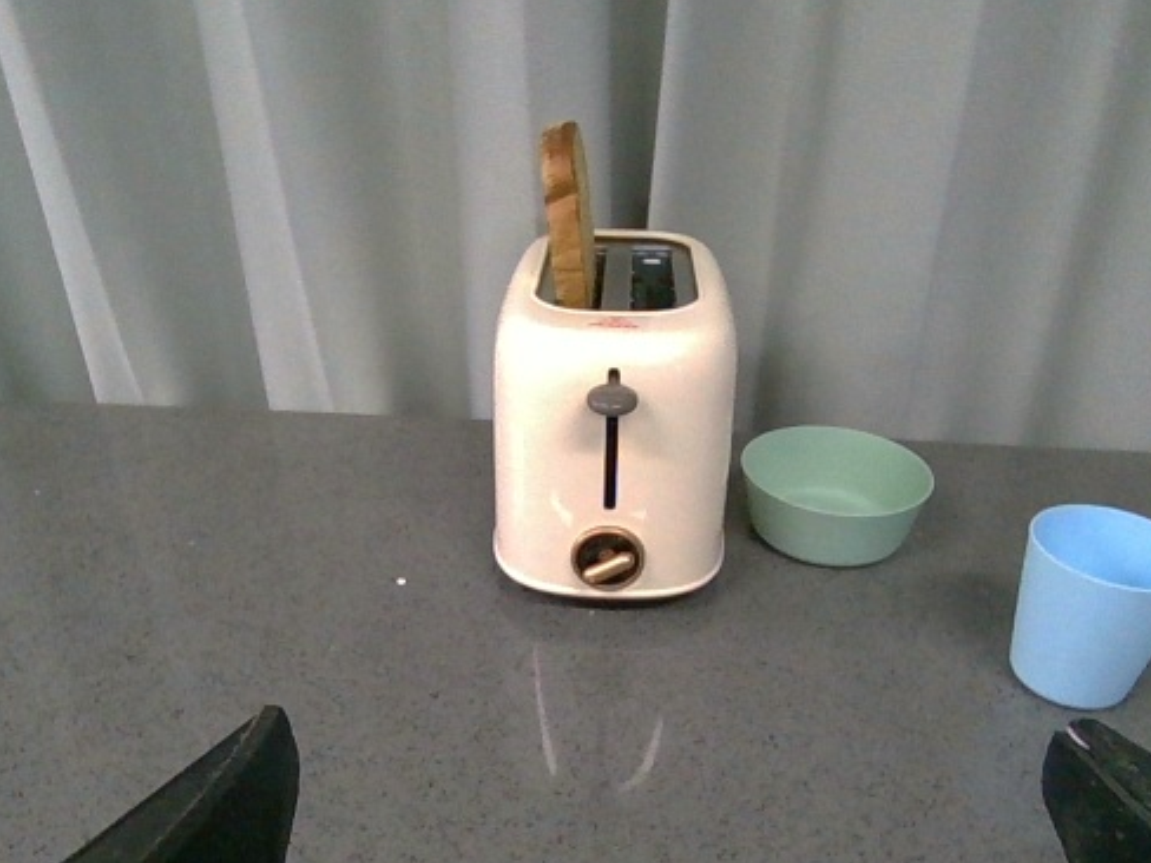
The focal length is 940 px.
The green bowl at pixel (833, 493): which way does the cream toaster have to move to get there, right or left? right
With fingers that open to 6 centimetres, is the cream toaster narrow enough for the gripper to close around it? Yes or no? no
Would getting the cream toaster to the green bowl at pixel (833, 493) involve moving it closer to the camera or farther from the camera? farther
